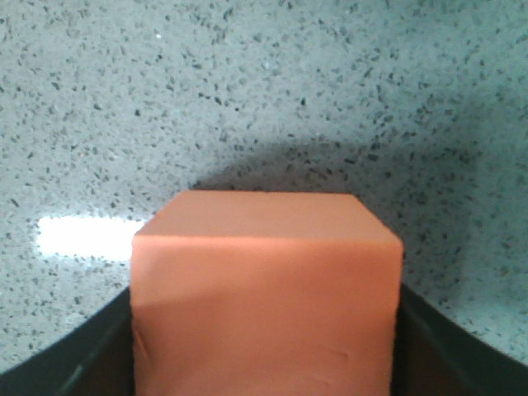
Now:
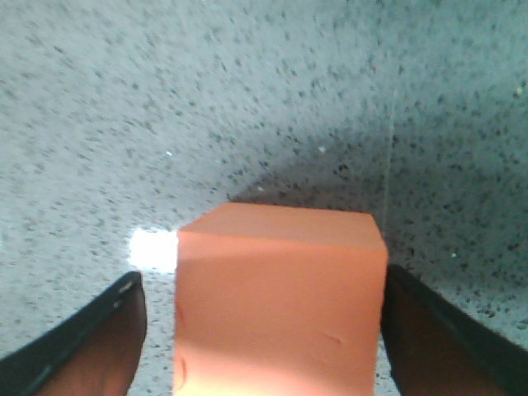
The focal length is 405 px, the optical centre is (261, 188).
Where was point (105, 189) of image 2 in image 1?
out of view
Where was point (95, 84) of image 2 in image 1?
out of view
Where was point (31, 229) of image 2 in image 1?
out of view
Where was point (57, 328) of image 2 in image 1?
on the gripper
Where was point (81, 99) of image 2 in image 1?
out of view
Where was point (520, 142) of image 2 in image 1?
out of view
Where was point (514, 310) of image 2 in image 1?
out of view
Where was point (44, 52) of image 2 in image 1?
out of view
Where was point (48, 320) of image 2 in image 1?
out of view
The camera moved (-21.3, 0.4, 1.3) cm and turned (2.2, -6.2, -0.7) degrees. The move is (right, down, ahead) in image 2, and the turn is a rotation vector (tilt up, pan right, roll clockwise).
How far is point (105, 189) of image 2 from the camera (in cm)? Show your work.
Same point in image 1: out of view, so can't triangulate
Depth by eye ≈ 18.6 cm
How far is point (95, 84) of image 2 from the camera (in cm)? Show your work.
Same point in image 1: out of view, so can't triangulate
Depth by eye ≈ 18.1 cm
